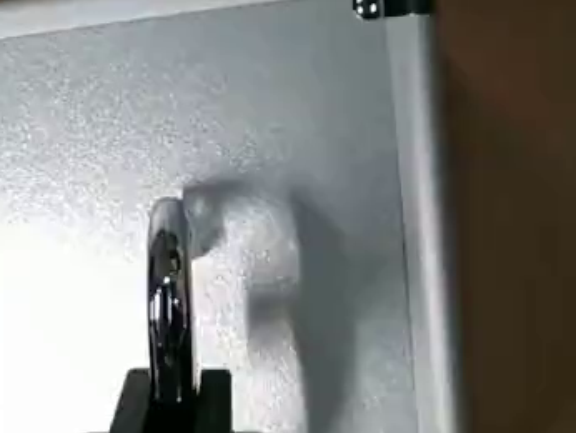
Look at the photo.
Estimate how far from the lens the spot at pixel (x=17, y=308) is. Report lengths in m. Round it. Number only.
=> 0.19
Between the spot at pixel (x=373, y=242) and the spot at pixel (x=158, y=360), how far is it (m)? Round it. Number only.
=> 0.07
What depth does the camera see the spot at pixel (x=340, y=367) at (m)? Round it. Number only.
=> 0.18
